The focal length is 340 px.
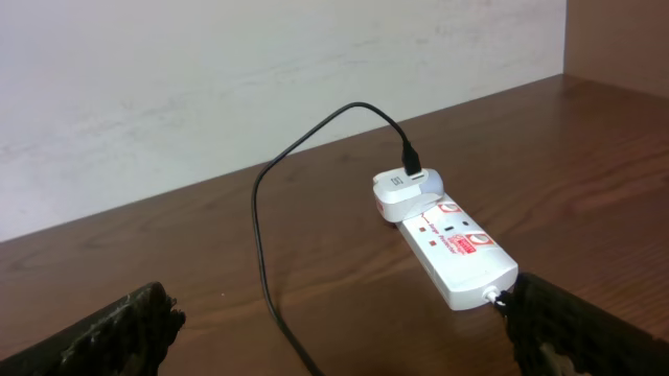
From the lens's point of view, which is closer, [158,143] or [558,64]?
[158,143]

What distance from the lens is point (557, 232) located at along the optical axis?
0.319 metres

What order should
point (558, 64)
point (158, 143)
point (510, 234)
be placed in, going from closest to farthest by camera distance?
point (510, 234) < point (158, 143) < point (558, 64)

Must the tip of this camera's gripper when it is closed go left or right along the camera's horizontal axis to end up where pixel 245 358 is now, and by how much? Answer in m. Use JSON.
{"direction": "left", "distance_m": 0.072}

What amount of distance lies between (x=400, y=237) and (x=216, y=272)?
0.211 m

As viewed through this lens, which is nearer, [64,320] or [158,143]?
[64,320]

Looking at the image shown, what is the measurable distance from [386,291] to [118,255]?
38.2 centimetres

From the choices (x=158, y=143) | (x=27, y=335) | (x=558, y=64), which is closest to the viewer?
(x=27, y=335)

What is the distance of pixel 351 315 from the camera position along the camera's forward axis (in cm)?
29.2

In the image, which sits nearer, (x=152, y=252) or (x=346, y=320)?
(x=346, y=320)

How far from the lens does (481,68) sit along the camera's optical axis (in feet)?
1.988

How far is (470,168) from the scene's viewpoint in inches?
17.48

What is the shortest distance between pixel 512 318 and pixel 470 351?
0.613 ft

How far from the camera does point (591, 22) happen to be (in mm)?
556

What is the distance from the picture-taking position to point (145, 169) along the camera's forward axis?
578 millimetres

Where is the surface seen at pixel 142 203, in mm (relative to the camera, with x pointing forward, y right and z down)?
(598, -334, 30)

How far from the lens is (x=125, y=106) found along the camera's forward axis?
52.6 cm

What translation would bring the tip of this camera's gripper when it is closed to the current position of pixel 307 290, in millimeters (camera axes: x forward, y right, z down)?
(234, -23, 67)

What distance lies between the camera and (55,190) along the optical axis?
0.565 m

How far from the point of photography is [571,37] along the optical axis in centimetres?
59.9

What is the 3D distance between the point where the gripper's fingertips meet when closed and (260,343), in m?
0.229

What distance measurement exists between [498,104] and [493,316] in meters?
0.444

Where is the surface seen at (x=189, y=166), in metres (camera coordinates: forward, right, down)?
(0.589, -0.247, -0.034)

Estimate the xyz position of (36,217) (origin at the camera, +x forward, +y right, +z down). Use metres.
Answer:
(0.581, -0.511, 0.055)

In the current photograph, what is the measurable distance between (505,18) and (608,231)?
424 millimetres

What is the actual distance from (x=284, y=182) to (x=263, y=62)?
0.193 metres

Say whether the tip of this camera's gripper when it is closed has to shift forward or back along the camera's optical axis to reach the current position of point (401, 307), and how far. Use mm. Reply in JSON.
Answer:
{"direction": "forward", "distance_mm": 192}
